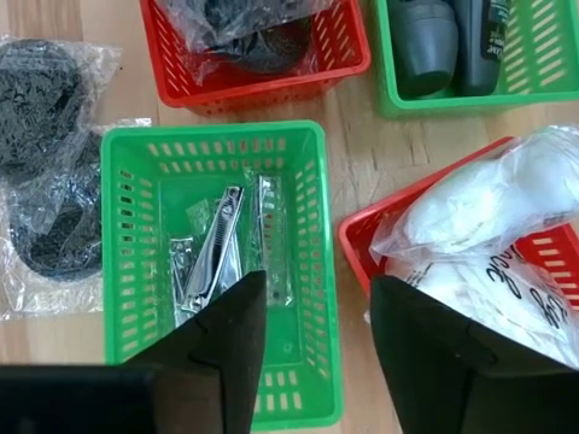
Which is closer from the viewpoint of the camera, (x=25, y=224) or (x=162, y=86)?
(x=162, y=86)

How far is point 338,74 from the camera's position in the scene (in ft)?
0.681

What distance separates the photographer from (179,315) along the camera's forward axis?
0.233m

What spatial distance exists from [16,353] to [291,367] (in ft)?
0.553

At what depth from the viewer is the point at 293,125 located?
0.664ft

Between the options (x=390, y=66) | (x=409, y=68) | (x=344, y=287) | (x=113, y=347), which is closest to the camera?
(x=113, y=347)

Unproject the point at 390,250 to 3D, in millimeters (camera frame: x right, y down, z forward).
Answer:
(47, 15, 185)

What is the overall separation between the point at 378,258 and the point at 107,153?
0.470ft

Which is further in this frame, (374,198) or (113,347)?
(374,198)

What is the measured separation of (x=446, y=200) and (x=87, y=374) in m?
0.170

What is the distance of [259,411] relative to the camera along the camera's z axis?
7.73 inches

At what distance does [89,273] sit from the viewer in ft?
0.772

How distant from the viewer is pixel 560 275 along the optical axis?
0.217 meters

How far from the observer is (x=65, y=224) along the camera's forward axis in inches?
9.12

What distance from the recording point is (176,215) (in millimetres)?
246

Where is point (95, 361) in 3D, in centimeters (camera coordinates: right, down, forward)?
(-11.9, 8.8, 23.6)

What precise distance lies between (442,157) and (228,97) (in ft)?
0.496

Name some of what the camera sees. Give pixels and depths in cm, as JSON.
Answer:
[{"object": "green basket", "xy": [216, 138], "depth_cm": 20.5}]
